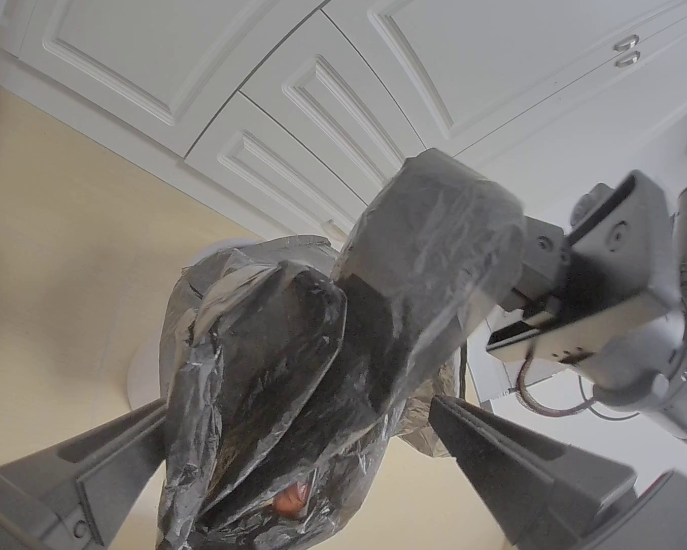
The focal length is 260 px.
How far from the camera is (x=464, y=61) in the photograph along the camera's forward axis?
1.210 feet

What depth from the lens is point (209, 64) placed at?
307 millimetres

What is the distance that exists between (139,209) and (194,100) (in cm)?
22.3

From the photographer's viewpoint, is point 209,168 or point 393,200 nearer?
point 393,200

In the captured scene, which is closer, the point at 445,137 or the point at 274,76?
the point at 274,76

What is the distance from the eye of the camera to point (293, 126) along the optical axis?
43.1 centimetres

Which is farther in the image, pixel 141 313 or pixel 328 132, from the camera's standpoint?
pixel 328 132

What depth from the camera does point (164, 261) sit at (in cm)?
40.0

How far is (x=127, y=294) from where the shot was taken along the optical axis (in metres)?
0.319

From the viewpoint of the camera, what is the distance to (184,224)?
1.554 feet

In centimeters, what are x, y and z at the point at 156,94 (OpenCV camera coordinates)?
(-30.7, -30.8, 31.7)

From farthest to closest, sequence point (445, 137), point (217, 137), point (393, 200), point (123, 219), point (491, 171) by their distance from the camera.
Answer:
1. point (491, 171)
2. point (445, 137)
3. point (217, 137)
4. point (123, 219)
5. point (393, 200)

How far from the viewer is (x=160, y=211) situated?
433 mm

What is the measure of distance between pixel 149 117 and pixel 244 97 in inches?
7.07

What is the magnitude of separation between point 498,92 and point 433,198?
539 mm

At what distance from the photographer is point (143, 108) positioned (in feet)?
1.072

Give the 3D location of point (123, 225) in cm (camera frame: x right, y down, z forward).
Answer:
(-37.6, -8.5, 35.3)

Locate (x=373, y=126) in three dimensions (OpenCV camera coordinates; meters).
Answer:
(0.061, -0.279, 0.456)

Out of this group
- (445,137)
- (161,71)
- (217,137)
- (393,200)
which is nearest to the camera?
(393,200)

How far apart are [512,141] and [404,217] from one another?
633mm

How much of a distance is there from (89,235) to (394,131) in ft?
1.876

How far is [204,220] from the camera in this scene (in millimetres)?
522

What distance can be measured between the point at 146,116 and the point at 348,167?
0.406m
